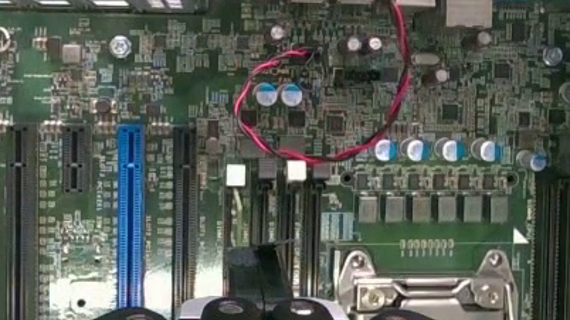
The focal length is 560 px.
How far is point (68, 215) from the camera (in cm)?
21.4
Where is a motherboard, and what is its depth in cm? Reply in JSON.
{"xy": [204, 95], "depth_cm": 21.6}
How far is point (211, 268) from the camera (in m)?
0.217
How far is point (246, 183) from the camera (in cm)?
21.4
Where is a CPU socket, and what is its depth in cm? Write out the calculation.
Location: (424, 285)
Endpoints: (341, 277), (518, 301)
Apparent span = √((518 − 341)² + (301 − 277)²) = 179 px
Physical span ≈ 7.3 cm
Distance from the camera = focal length × physical span ÷ apparent span = 560 × 7.3 ÷ 179 = 22.8 cm
